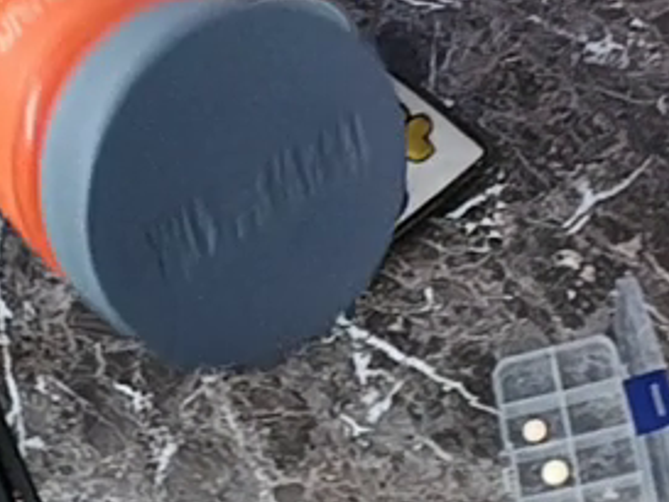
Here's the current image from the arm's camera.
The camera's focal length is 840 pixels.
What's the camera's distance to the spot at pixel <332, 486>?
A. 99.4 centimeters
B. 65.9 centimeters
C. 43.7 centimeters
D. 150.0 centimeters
C. 43.7 centimeters
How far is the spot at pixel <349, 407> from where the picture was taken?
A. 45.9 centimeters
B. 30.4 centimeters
A. 45.9 centimeters
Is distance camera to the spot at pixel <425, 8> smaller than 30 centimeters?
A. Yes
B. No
B. No
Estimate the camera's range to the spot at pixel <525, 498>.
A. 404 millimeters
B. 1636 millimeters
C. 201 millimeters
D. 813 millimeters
A. 404 millimeters
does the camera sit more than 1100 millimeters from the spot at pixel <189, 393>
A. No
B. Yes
A. No
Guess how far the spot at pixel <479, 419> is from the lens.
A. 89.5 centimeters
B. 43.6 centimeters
B. 43.6 centimeters
